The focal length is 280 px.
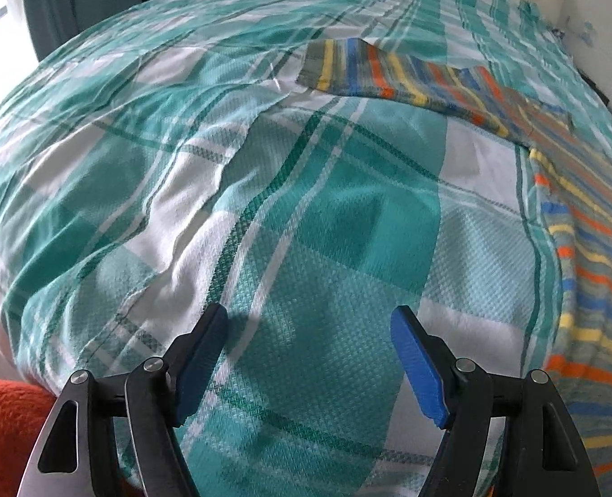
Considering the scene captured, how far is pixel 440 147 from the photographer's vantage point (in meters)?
0.17

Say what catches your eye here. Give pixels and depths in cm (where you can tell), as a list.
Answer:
- striped shirt (599, 254)
- teal plaid bedspread (266, 191): 14.6 cm

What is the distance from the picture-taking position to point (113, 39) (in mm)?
332

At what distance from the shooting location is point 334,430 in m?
0.09

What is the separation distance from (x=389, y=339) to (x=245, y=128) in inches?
6.10

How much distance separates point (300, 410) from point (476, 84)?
0.36m

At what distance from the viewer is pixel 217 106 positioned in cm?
18.3

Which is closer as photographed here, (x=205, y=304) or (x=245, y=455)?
(x=245, y=455)

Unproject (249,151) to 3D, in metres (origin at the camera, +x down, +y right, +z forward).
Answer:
(-0.059, -0.035, 0.161)

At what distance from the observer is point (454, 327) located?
11.6 cm

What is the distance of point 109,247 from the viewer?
0.431 ft

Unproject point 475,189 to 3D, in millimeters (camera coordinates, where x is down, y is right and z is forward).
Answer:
(-39, 115, 159)

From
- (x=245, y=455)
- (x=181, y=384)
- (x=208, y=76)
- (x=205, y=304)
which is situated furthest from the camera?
(x=208, y=76)

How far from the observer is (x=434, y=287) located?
12.5cm

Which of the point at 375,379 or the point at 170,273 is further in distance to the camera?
the point at 170,273

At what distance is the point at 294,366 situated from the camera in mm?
106

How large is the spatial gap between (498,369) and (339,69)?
0.893 ft

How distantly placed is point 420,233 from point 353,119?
0.10 metres
